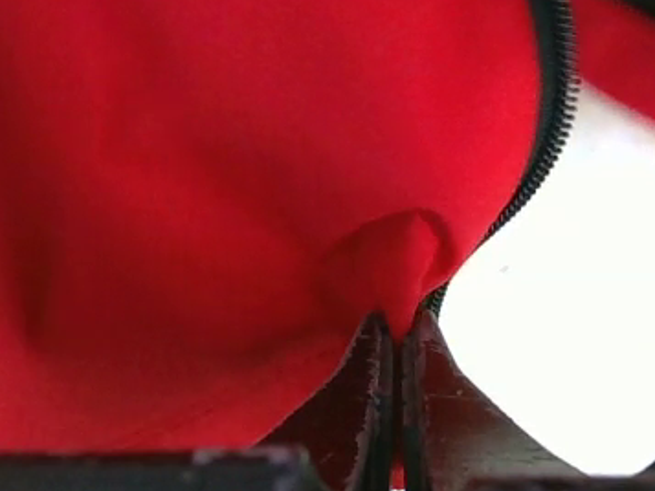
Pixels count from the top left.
delta depth the spot at column 610, row 83 vs the spot at column 15, row 460? (in centimeters) -> around 13.8 cm
Tell me the distance from the viewpoint to the spot at column 422, row 215. (in centimeters) -> around 16.1 cm
Estimate the camera's range to the spot at column 246, row 409. (in centimeters) -> around 17.0 cm
The spot at column 191, row 246 — depth? (in centimeters) -> around 16.4 cm
Say the depth of the spot at column 388, row 425. (in centimeters) -> around 8.9 cm
How long would a straight line from the spot at column 191, row 246 to the spot at column 422, row 215 be? (in centimeters) -> around 5.2 cm
Depth estimate for the spot at column 639, row 145, please. (in centimeters) -> around 18.5 cm
